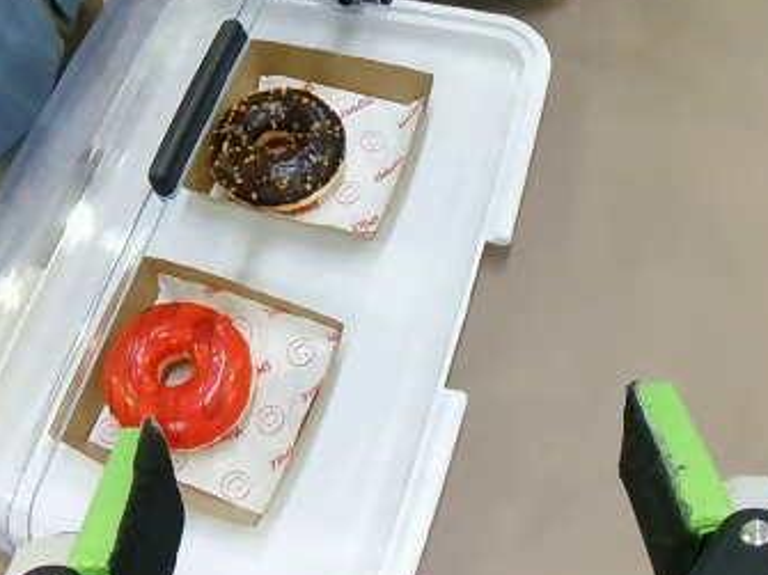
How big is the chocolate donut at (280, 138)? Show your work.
Real size ≈ 9.1 cm
Opposite edges: (212, 150), (345, 150)
Apparent size = 345 - 212 = 133 px
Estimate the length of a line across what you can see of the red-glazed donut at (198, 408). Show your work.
Real size ≈ 8.9 cm
Opposite edges: (114, 342), (246, 403)
Apparent size = √((246 - 114)² + (403 - 342)²) = 145 px
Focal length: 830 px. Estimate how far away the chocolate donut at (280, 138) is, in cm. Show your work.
Depth = focal length · real size / apparent size = 830 · 9.1 / 133 = 56.8 cm
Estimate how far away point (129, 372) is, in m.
0.48
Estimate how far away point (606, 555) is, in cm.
42.3
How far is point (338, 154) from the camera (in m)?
0.55
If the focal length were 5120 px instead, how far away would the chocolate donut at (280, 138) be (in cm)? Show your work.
Depth = focal length · real size / apparent size = 5120 · 9.1 / 133 = 350.3 cm
